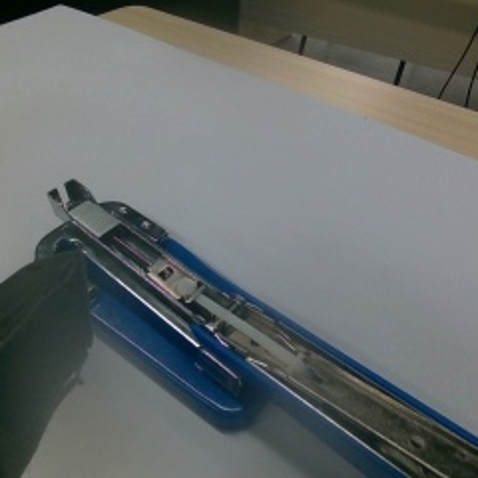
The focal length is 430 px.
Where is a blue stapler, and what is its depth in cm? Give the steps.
Location: (236, 359)
Endpoints: (227, 429), (297, 324)
Size in pixels = sqrt((297 - 227)^2 + (429 - 324)^2) = 126 px
True size: about 4.7 cm
Distance from the camera = focal length * true size / size in pixels = 430 * 4.7 / 126 = 16.0 cm
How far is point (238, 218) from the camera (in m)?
0.243
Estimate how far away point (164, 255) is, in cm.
18.2
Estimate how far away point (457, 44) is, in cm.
121.3
